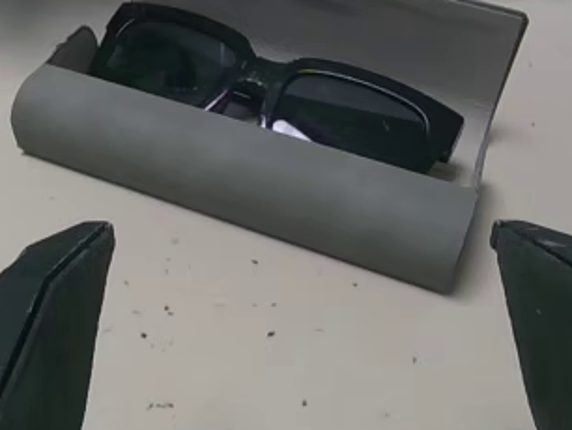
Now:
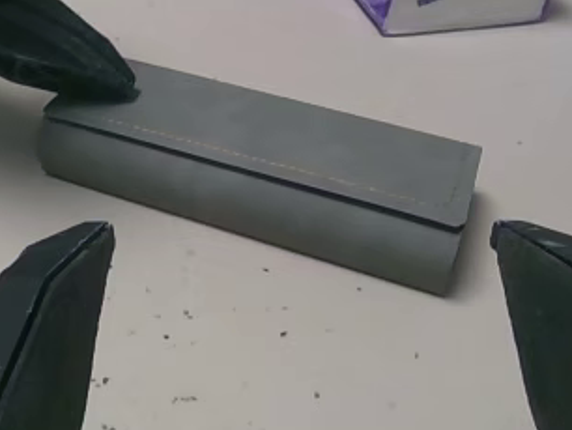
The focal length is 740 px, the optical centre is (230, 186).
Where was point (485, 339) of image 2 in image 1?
[488, 342]
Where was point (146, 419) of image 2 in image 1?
[120, 427]
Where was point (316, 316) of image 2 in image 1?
[308, 314]
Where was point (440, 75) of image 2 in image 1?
hidden
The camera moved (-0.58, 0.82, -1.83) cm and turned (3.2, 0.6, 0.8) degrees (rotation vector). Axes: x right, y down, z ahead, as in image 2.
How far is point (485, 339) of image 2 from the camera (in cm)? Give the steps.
In image 1: (488, 342)
Lens distortion: small
Corrected for the turn = (488, 342) rotated by (-3.2, -0.6, -0.8) degrees = (485, 381)
Parallax in y = 381 - 339 = 42 px
Pixels from centre = 381 - 186 = 195 px
Depth = (focal length · move down - pixels from centre · move ahead) / parallax = (740 · 0.82 - 195 · (-1.83)) / 42 = (606.8 - (-356.85)) / 42 = 963.65 / 42 = 22.9 cm
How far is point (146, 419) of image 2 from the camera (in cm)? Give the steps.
In image 1: (120, 427)
Lens distortion: small
Corrected for the turn = (120, 427) rotated by (-3.2, -0.6, -0.8) degrees = (114, 476)
Parallax in y = 476 - 419 = 57 px
Pixels from centre = 476 - 186 = 290 px
Depth = (focal length · move down - pixels from centre · move ahead) / parallax = (740 · 0.82 - 290 · (-1.83)) / 57 = (606.8 - (-530.7)) / 57 = 1137.5 / 57 = 20.0 cm
